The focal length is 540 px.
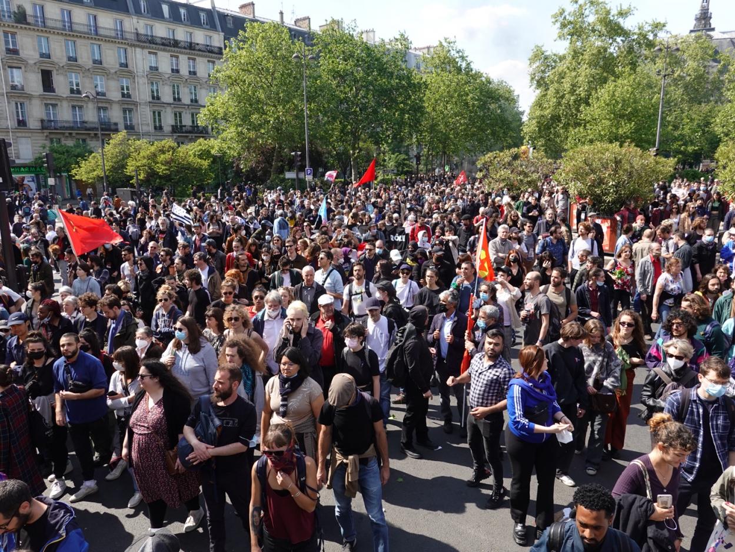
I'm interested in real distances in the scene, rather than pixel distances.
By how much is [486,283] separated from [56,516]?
4.91 meters

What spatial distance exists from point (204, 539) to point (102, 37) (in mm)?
55897

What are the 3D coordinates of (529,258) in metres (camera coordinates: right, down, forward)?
(3.18, -0.34, 10.64)

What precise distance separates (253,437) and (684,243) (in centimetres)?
822

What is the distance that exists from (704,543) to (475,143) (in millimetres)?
60214

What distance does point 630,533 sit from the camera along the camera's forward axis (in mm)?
3195

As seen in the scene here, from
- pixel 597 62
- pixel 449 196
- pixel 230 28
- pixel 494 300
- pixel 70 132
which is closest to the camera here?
pixel 494 300

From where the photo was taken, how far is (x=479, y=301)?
6.73 meters

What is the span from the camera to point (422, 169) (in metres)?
72.4

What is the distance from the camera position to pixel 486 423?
478cm

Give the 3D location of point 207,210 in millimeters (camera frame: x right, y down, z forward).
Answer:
(-5467, -2232, 18503)

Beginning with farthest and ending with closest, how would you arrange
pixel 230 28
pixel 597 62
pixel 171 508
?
pixel 230 28
pixel 597 62
pixel 171 508

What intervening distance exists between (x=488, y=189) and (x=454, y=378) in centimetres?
1816

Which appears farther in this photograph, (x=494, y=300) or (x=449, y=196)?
(x=449, y=196)

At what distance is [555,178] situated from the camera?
61.0ft

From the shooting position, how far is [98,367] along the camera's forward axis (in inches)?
201

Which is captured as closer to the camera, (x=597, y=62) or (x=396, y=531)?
(x=396, y=531)

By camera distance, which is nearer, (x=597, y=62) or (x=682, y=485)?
(x=682, y=485)

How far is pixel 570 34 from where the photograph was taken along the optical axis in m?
40.0

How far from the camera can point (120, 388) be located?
17.1 ft

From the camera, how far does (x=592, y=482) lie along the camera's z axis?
5.23 m

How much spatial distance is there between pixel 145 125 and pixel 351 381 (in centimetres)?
5629

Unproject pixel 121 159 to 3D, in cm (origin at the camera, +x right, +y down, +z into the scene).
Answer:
(-1707, -809, 3760)
